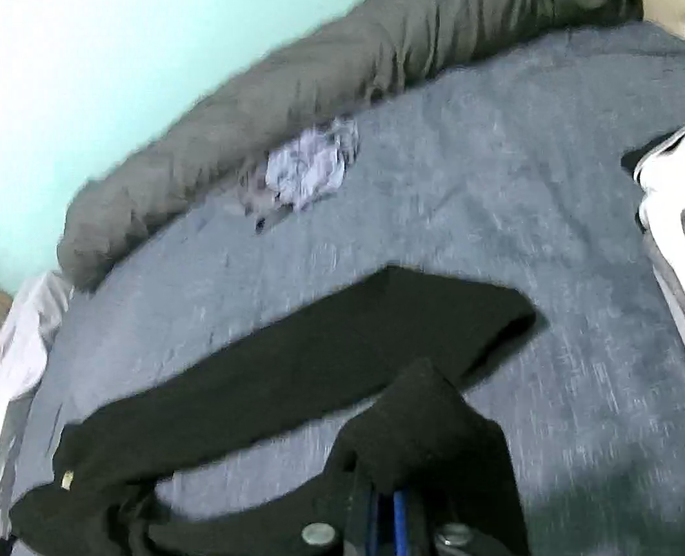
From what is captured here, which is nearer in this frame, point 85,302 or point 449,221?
point 449,221

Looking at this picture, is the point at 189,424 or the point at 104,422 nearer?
the point at 189,424

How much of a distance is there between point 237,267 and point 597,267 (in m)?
0.569

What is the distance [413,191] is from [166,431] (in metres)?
0.501

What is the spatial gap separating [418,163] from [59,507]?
0.840 meters

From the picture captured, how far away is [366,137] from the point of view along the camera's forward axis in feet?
2.405

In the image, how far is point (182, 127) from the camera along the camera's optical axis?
3.227 feet

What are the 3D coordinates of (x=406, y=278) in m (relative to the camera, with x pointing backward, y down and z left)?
(-0.413, 0.000, -0.067)

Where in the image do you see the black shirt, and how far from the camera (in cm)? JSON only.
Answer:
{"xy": [287, 365], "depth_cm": 44.8}

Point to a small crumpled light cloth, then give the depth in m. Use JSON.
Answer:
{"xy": [307, 169], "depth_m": 0.744}

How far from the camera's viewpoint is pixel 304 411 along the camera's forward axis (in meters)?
0.412

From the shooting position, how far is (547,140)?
18.71 inches

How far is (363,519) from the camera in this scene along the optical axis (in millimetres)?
78

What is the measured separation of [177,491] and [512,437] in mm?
440

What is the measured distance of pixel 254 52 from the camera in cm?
98.3

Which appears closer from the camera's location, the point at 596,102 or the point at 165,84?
the point at 596,102

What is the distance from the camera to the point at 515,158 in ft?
1.599

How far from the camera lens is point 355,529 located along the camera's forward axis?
2.90 inches

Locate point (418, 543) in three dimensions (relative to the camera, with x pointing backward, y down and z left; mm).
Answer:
(-68, 55, -15)
